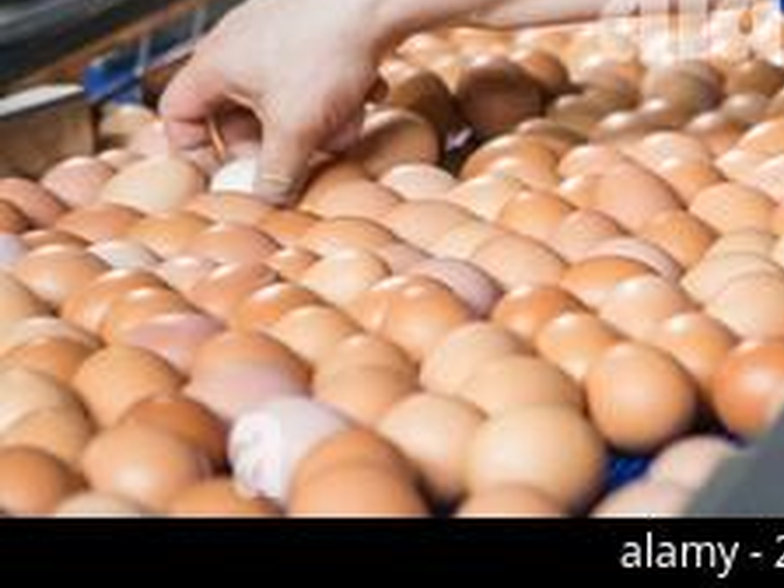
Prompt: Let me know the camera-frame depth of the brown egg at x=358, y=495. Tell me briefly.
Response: Around 46.0 in.

